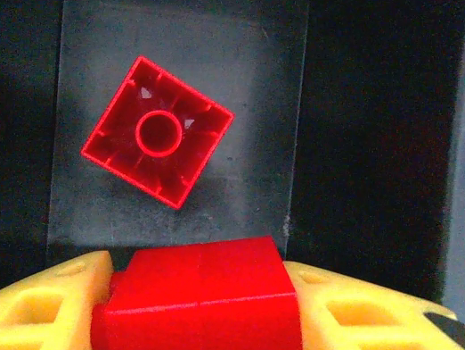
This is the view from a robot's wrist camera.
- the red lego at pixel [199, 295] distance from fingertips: 26 mm
